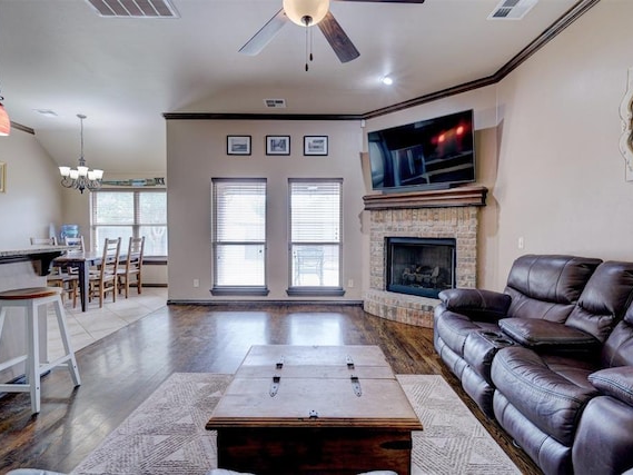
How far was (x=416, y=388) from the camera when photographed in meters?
2.60

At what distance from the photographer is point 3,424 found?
2127 mm

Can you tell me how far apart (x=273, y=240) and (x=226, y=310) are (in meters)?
1.30

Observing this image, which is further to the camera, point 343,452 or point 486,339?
point 486,339

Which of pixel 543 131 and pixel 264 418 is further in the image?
pixel 543 131

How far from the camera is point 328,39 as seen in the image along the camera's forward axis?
2.28 metres

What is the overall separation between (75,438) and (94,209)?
6.54 m

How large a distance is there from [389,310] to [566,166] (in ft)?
8.72

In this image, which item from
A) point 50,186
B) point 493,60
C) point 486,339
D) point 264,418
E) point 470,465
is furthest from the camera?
point 50,186

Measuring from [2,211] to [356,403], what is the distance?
7.22 metres

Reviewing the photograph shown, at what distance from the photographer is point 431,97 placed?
176 inches

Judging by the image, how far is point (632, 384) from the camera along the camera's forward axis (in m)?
1.33

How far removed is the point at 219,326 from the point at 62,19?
3.51 meters

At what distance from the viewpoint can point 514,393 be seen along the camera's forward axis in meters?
1.80

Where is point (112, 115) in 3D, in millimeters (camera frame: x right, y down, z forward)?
(-3396, -2041, 5506)

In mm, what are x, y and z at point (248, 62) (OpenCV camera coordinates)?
(-759, -1954, 3696)

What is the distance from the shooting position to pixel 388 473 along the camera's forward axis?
1046 millimetres

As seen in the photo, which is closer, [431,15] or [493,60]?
[431,15]

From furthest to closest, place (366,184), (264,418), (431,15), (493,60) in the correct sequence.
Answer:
(366,184)
(493,60)
(431,15)
(264,418)

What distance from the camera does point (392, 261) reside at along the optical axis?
4.91m

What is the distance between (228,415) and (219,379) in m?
1.43

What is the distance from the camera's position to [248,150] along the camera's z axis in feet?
17.4

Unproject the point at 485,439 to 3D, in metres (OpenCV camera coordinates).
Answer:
(1.02, 1.22, 1.99)
